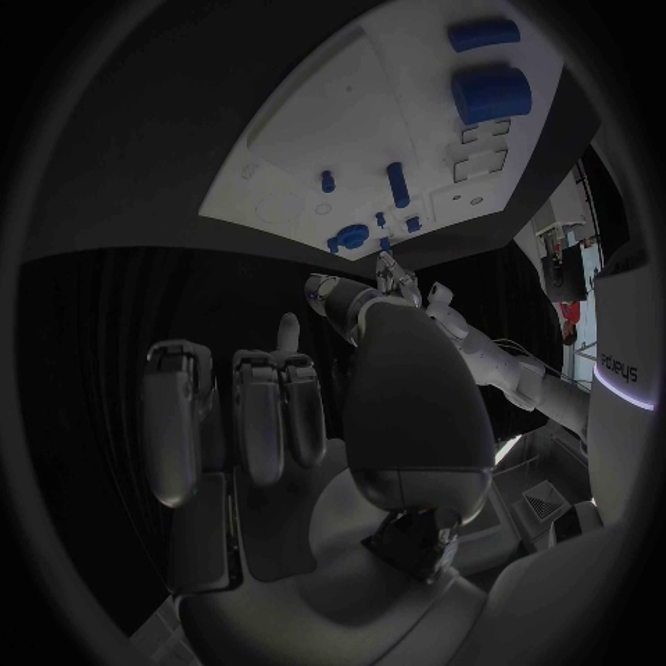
Give me the depth of the spot at <300, 255>. 40.6 cm
Give me the depth of the spot at <300, 142>. 12.0 cm
Give me the depth of the spot at <473, 219>. 31.8 cm
Give me the depth of the spot at <293, 186>. 18.8 cm
Give me the depth of the spot at <310, 232>. 30.2 cm
